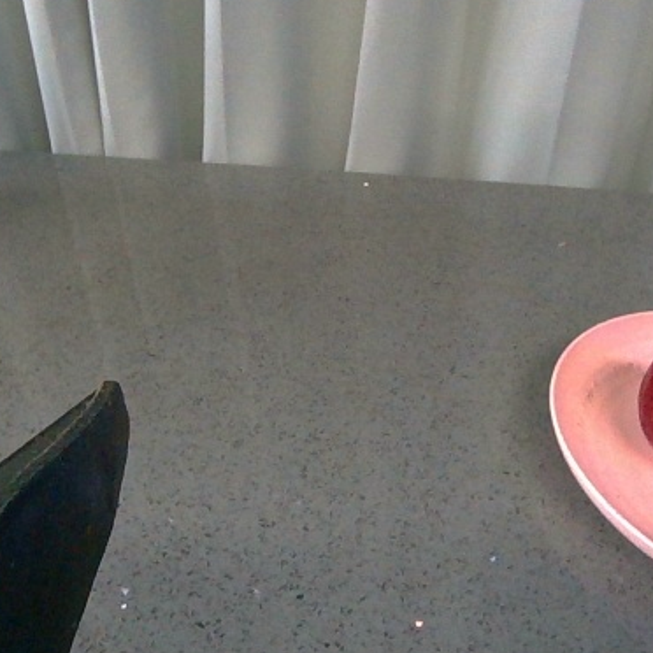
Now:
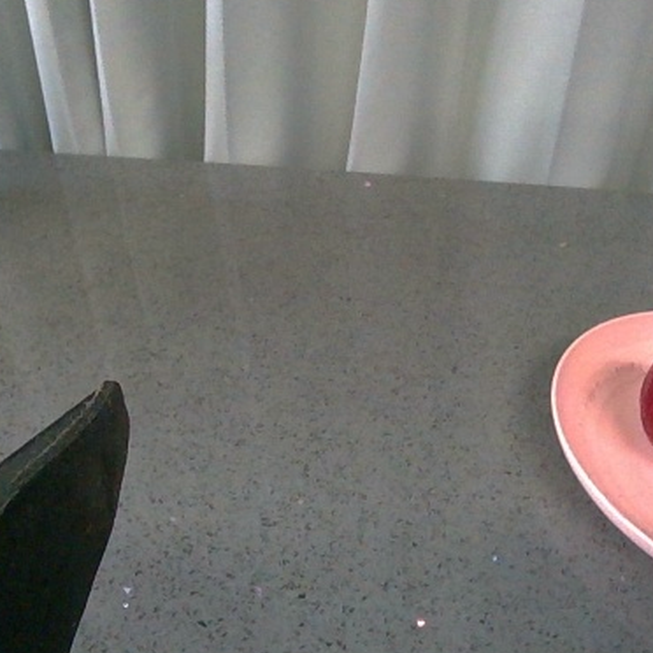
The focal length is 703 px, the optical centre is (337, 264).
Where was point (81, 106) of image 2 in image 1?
[80, 106]
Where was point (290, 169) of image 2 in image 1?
[289, 169]
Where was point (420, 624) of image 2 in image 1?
[418, 624]
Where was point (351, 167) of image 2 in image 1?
[350, 167]
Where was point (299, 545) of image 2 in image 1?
[297, 545]
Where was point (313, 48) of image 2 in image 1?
[311, 48]
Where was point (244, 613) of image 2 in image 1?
[242, 614]
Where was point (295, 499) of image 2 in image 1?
[293, 500]
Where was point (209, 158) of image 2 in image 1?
[208, 159]
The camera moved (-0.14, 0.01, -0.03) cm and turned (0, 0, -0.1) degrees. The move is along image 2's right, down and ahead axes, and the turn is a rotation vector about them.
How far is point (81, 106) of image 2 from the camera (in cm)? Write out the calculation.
Match in image 1: (80, 106)
Lens distortion: small
Corrected for the turn = (80, 106) rotated by (0, 0, 0.1) degrees = (80, 106)
Parallax in x = 80 - 81 = -1 px, too small to triangulate
Estimated depth ≈ 74.4 cm
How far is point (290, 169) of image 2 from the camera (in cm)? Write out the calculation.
Match in image 1: (289, 169)
Lens distortion: small
Corrected for the turn = (289, 169) rotated by (0, 0, 0.1) degrees = (289, 169)
Parallax in x = 289 - 290 = -1 px, too small to triangulate
Estimated depth ≈ 76.8 cm
